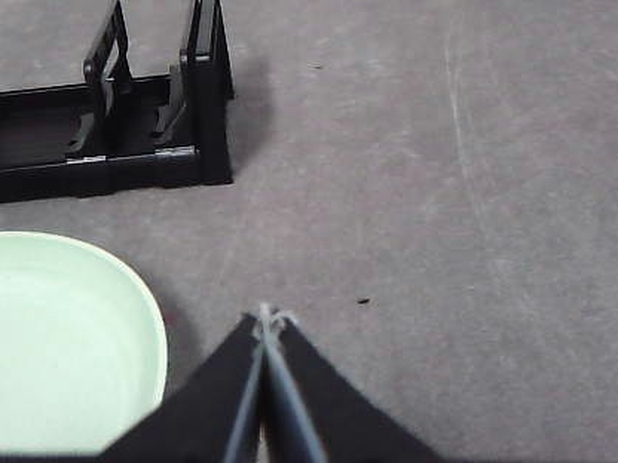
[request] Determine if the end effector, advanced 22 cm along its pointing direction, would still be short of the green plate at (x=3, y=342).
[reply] no
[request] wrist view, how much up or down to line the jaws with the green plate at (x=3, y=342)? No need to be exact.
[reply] down by 9 cm
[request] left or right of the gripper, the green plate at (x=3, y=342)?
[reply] left
